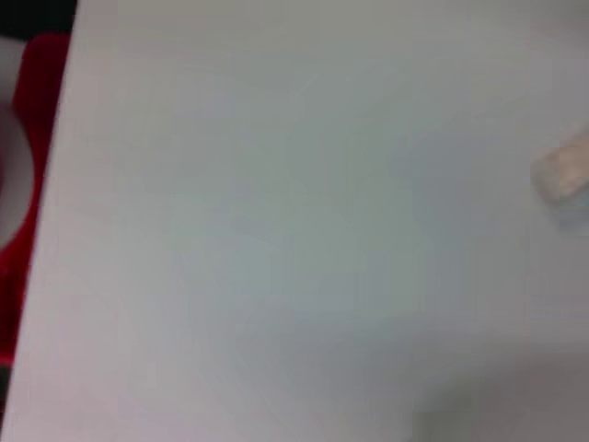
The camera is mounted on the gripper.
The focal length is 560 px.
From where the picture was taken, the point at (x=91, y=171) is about 8.2 in away.
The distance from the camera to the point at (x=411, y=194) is 8.2 in.
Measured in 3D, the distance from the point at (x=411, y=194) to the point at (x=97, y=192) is 4.6 in.
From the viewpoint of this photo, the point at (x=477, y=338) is 8.0 in away.
